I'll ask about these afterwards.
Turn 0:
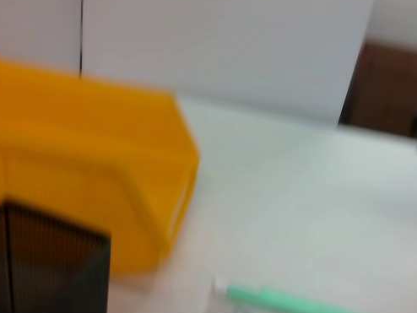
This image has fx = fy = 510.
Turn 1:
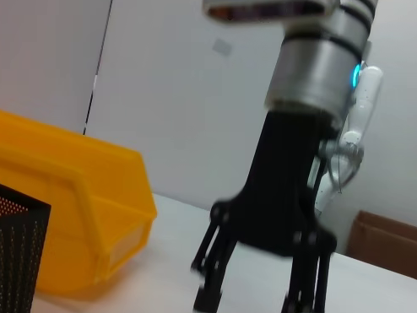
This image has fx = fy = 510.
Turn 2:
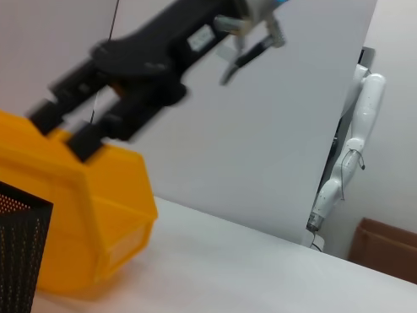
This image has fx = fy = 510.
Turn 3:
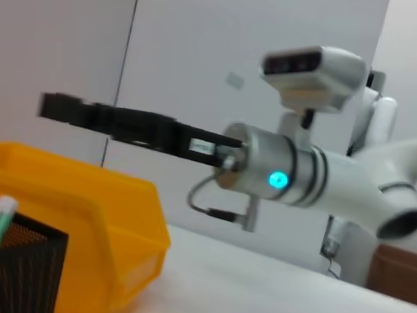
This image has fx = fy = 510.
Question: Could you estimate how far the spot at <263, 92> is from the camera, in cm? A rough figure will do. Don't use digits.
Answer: Eighty-five centimetres.

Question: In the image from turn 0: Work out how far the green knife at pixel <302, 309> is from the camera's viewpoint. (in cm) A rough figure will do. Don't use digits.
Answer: Forty-two centimetres.

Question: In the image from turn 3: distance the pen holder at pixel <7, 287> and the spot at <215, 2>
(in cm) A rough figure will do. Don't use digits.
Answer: Sixty-four centimetres.

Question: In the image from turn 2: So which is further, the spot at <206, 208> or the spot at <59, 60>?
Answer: The spot at <206, 208>.

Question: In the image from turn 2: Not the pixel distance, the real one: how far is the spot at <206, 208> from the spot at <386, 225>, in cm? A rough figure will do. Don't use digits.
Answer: Two hundred twelve centimetres.

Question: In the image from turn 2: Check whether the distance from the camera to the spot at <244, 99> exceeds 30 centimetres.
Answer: Yes.

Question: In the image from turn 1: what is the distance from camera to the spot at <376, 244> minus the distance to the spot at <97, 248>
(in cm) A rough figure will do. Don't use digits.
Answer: Two hundred ten centimetres.

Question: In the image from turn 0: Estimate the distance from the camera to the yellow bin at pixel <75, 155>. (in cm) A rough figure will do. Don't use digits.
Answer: Thirty-five centimetres.

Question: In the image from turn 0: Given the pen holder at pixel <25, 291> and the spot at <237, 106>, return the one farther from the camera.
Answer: The spot at <237, 106>.

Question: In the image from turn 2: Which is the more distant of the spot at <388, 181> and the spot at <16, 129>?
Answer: The spot at <388, 181>.

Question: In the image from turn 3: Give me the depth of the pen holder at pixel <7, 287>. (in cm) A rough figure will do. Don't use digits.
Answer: Thirty-two centimetres.

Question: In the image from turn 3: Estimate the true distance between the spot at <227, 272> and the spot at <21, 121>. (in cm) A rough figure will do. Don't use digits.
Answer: Thirty-four centimetres.

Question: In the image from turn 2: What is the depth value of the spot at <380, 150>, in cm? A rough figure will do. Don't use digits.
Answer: Two hundred seventy-three centimetres.

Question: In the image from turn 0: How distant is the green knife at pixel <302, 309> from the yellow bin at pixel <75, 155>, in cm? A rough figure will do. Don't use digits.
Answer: Twenty-two centimetres.

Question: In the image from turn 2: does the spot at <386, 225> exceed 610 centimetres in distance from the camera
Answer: No.

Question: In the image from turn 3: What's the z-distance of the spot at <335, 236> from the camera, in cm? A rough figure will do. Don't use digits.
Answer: Two hundred twenty-seven centimetres.

